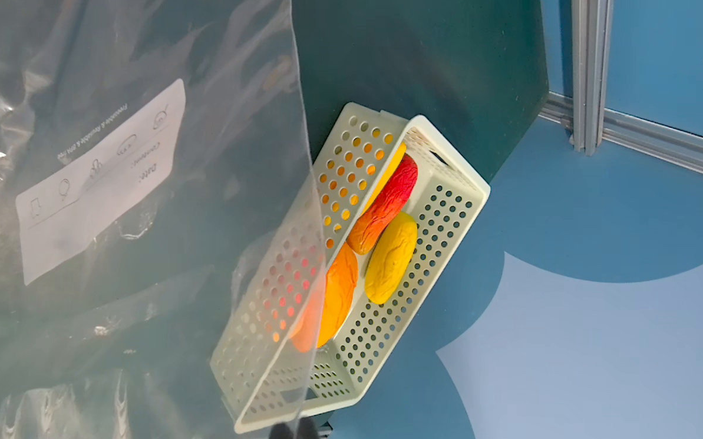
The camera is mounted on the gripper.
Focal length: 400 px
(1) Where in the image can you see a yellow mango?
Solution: <390, 258>
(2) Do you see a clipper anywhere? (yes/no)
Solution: no
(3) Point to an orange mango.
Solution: <340, 295>
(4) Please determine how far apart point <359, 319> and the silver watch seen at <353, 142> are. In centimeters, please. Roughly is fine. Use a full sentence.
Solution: I don't see the silver watch anywhere in the frame.
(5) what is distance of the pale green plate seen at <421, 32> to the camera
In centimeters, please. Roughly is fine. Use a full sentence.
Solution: I'd need a view that shows the pale green plate, and this one doesn't.
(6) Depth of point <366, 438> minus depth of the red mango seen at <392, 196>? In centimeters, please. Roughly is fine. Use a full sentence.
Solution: The distance from the camera to point <366, 438> exceeds that to the red mango seen at <392, 196> by 31 cm.
